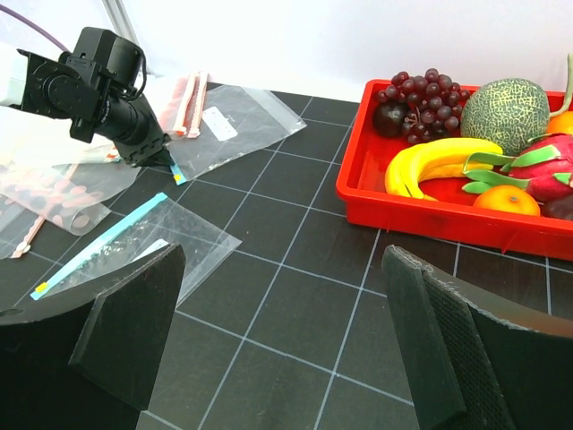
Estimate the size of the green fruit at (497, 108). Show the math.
True size ≈ 10.7 cm
Opposite edges: (471, 97), (545, 129)
Size in pixels = √((545 − 471)² + (129 − 97)²) = 81 px
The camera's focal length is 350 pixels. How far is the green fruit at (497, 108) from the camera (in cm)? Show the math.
Distance from the camera = focal length × true size ÷ size in pixels = 350 × 10.7 ÷ 81 = 46.2 cm
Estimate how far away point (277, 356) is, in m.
0.391
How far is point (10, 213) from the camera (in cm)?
57.3
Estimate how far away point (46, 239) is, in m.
0.536
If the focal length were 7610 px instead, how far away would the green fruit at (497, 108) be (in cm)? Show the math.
Distance from the camera = focal length × true size ÷ size in pixels = 7610 × 10.7 ÷ 81 = 1005.3 cm
